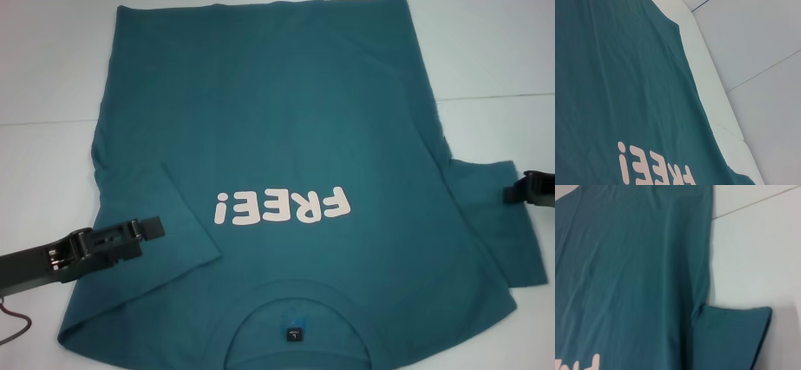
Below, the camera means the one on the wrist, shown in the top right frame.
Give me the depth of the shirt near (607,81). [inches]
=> 15.3 inches.
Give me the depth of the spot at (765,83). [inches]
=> 37.9 inches.
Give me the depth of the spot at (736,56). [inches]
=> 41.3 inches.
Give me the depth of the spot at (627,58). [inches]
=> 18.8 inches.
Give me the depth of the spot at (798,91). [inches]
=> 35.2 inches.
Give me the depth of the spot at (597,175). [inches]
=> 11.2 inches.
